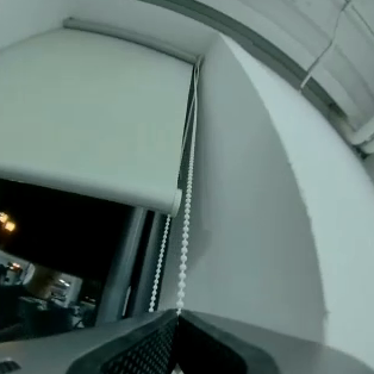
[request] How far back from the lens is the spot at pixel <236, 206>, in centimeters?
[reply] Close to 14.8 centimeters.
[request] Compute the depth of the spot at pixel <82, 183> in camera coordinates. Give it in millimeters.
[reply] Close to 288 millimeters.
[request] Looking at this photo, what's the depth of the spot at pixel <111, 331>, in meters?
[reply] I'd say 0.057 meters.
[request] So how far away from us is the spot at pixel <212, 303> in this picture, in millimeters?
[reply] That's 123 millimeters.
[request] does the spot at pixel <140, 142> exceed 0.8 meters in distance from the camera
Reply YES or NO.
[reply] NO
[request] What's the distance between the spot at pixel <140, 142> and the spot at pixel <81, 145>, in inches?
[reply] Estimated: 5.0 inches.
